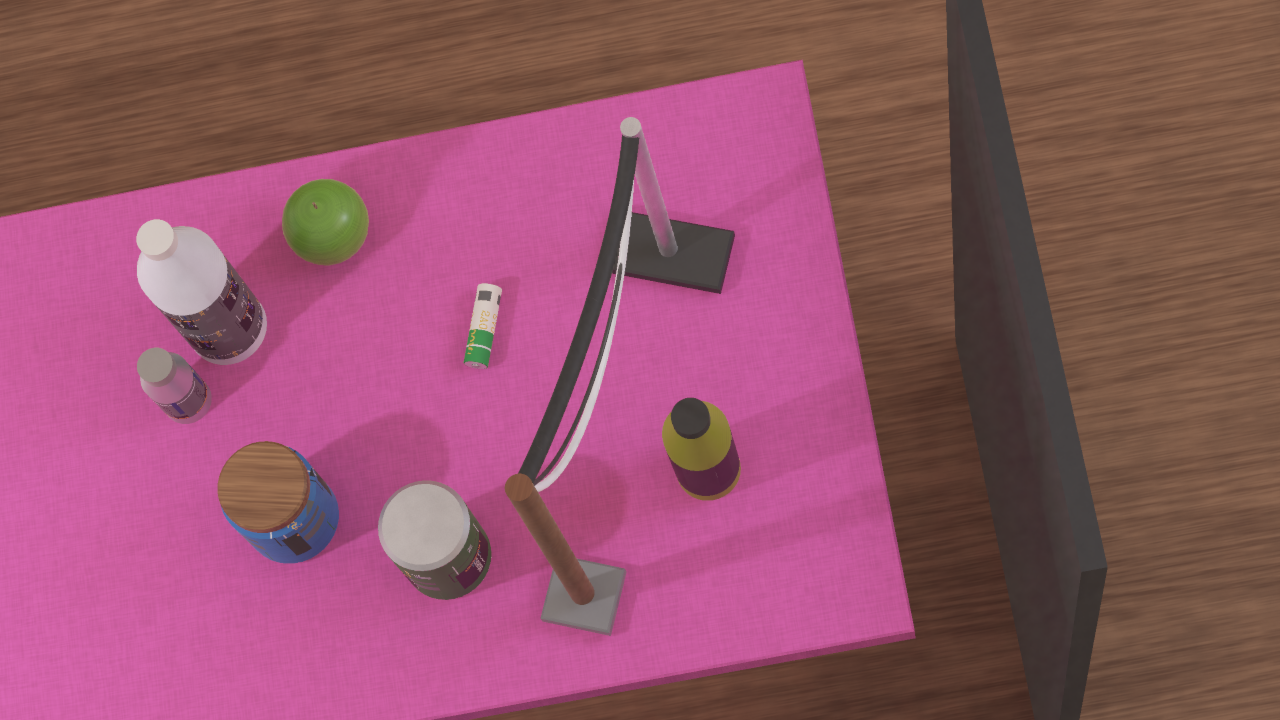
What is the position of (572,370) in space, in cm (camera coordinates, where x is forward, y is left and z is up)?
(201.9, 5.0, -0.8)

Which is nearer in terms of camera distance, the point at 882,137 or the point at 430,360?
the point at 430,360

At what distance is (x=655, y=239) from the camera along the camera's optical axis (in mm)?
2325

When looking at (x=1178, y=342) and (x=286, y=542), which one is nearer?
(x=286, y=542)

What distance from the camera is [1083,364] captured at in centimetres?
317.7

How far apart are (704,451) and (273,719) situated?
427 millimetres

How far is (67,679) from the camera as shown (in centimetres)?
228.2

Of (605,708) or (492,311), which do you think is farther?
(605,708)

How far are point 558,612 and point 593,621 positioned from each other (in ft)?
0.10

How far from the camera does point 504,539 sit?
7.463 ft

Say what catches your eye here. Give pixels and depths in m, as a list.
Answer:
- bottle (199, 292): 2.203 m
- can (434, 540): 2.166 m

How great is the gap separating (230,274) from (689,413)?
407mm

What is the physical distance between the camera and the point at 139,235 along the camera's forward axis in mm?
2157

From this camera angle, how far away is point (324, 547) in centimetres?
228.2

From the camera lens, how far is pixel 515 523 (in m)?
2.28

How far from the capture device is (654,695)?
3.12 m

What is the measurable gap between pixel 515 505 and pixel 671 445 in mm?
249

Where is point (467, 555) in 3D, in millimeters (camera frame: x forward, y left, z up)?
(2188, 138, -156)
